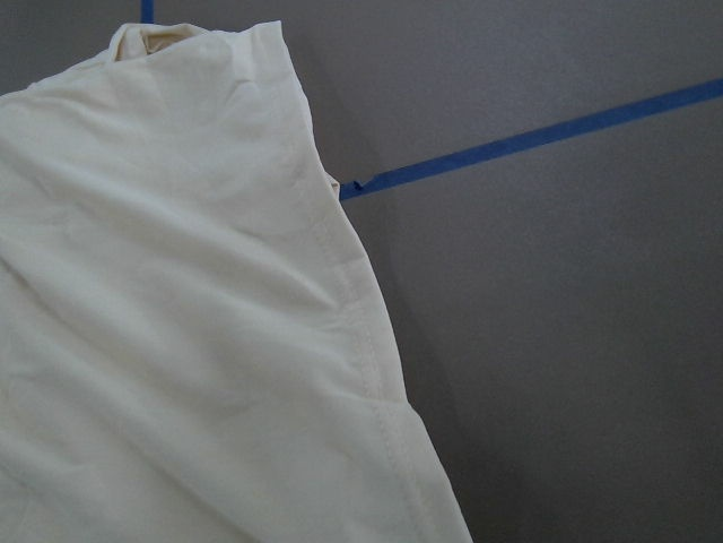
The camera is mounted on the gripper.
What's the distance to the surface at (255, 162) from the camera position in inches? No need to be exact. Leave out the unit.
12

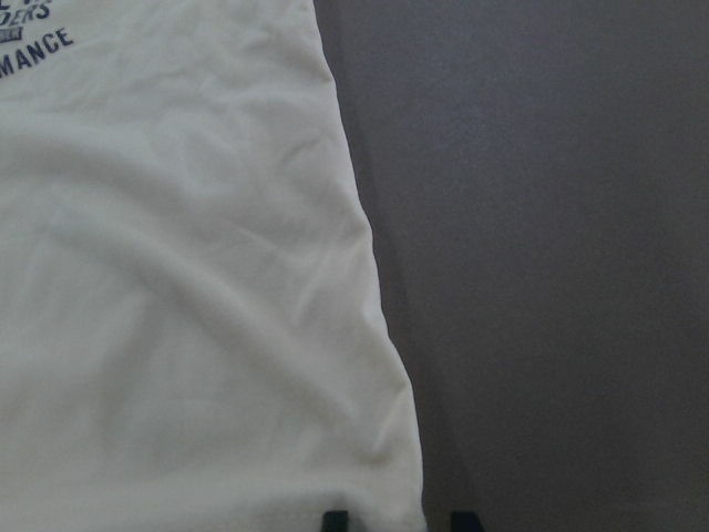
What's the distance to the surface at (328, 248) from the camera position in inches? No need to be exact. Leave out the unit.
7

